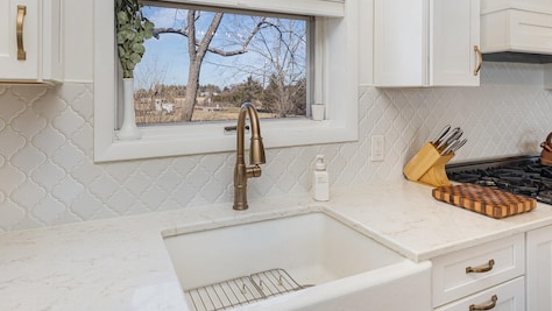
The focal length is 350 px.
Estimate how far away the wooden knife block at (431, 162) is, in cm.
170.7
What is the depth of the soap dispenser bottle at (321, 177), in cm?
145.8
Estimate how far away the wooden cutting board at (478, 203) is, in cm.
134.4
